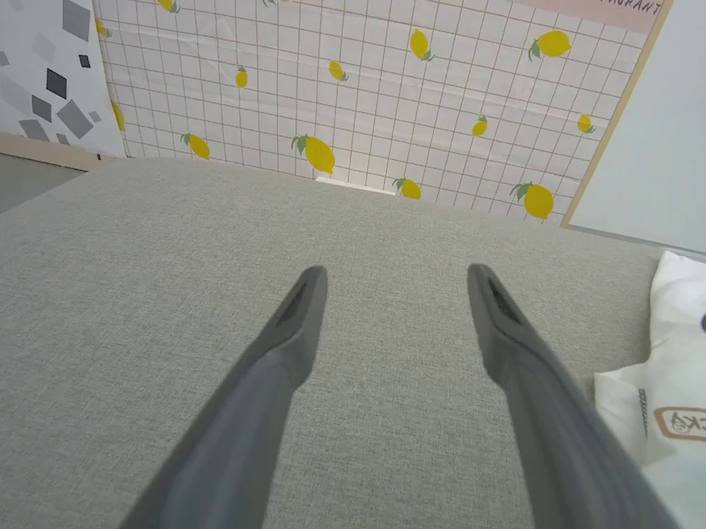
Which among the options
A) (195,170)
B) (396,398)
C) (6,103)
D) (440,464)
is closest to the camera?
(440,464)

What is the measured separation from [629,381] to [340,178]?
0.847 m

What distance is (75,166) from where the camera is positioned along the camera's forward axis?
1.131m

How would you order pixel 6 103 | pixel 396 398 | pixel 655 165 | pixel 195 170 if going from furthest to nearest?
pixel 6 103 → pixel 655 165 → pixel 195 170 → pixel 396 398

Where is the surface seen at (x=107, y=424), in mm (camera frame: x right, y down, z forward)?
(-124, 81, 190)

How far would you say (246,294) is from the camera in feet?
0.875

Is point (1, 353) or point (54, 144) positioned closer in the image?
point (1, 353)

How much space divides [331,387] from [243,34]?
89.0cm

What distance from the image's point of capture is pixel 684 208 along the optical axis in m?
0.974

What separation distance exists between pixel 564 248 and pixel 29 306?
0.467 m

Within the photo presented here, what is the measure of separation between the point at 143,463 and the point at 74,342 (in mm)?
97

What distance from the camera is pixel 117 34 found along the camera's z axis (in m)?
0.877

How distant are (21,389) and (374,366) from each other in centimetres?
19.3

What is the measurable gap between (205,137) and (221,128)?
0.196 feet

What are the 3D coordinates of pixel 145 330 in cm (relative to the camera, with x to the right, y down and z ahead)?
(-13.0, 4.1, 23.7)

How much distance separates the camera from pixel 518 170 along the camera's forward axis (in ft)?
2.819

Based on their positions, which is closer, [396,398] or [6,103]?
[396,398]

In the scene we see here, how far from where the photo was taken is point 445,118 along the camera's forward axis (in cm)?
83.1

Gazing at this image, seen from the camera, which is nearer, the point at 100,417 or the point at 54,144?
the point at 100,417

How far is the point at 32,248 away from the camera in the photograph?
298 mm

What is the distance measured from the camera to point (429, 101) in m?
0.818

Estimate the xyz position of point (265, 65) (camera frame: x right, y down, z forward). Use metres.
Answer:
(-0.207, -0.475, 0.853)

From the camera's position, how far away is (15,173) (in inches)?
43.18
